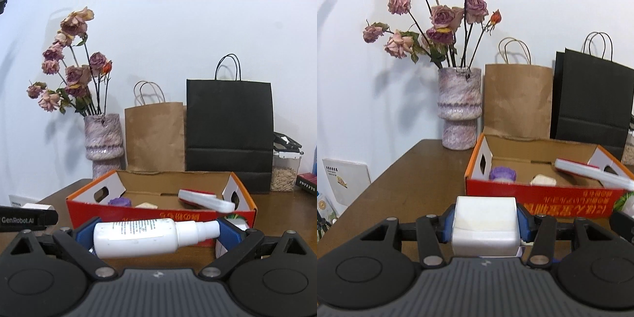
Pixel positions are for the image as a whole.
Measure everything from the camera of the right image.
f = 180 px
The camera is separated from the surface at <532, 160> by 18.3 in.
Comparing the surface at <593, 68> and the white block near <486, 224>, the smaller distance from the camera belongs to the white block near <486, 224>.
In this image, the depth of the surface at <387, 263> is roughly 2.1 in.
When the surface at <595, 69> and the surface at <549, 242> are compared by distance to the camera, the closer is the surface at <549, 242>.
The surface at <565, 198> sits 9.6 in from the camera.
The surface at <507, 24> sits 18.0 in from the camera.
